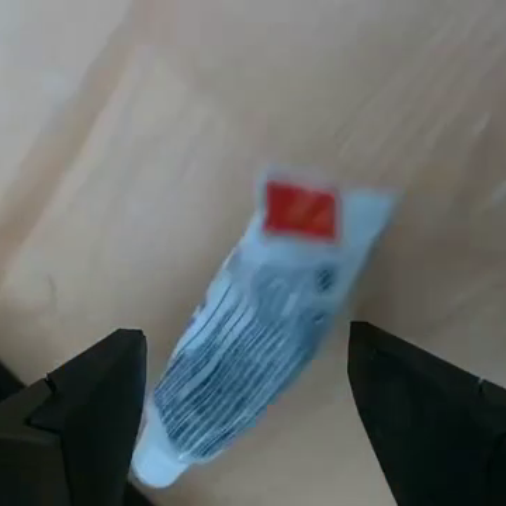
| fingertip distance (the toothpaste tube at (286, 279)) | 17 mm |
